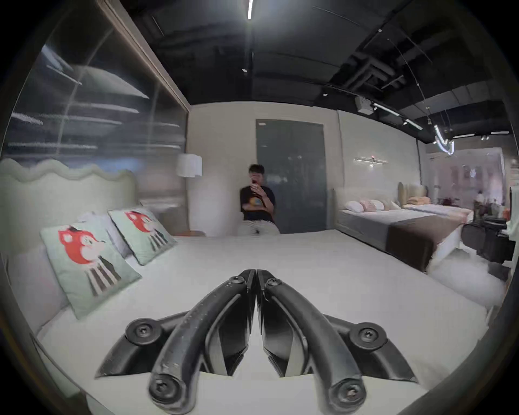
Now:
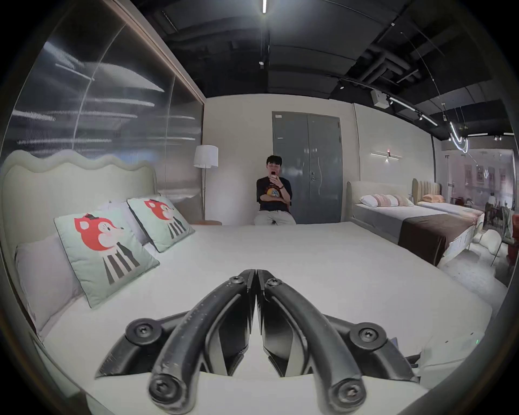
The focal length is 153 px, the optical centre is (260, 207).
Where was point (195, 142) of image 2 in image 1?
[178, 150]
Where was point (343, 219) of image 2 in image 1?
[329, 226]
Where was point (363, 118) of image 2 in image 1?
[346, 124]
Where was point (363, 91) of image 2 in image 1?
[347, 98]
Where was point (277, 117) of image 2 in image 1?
[260, 124]
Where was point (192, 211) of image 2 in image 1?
[176, 221]
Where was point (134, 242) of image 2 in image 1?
[115, 255]
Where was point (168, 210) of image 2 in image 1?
[149, 221]
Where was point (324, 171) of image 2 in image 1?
[308, 178]
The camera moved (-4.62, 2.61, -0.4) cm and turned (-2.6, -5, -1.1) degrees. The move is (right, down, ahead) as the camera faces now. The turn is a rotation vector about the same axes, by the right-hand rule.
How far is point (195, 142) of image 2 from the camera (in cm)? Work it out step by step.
Match in image 1: (178, 150)
Lens distortion: too large to triangulate
Depth by eye ≈ 239.7 cm
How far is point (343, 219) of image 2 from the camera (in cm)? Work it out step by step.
Match in image 1: (329, 226)
Lens distortion: too large to triangulate
Depth by eye ≈ 295.2 cm
